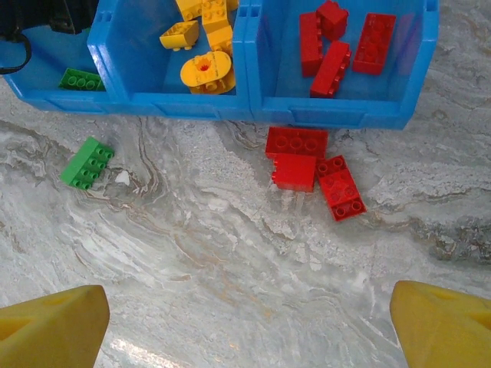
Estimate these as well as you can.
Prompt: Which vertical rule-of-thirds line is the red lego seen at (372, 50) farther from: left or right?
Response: left

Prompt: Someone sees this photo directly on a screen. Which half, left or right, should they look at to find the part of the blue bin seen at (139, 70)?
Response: left

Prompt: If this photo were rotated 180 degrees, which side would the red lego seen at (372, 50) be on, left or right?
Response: left

